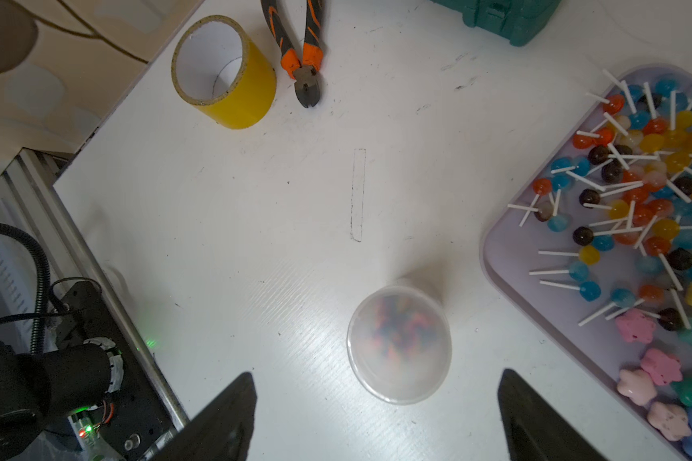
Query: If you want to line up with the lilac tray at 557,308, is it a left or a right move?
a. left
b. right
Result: b
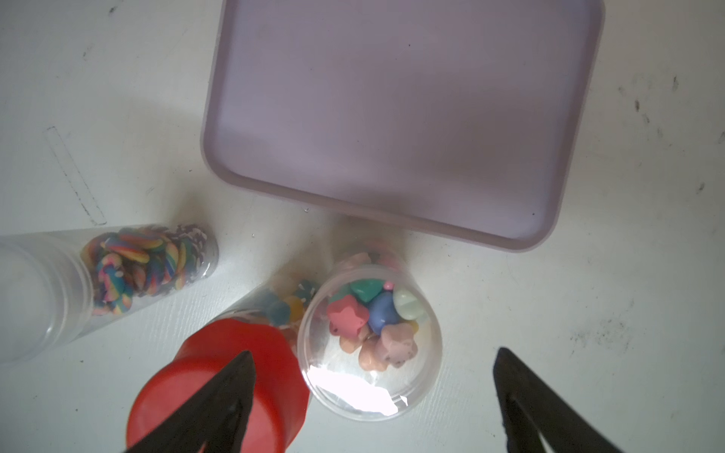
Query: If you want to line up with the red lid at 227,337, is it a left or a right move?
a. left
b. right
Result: a
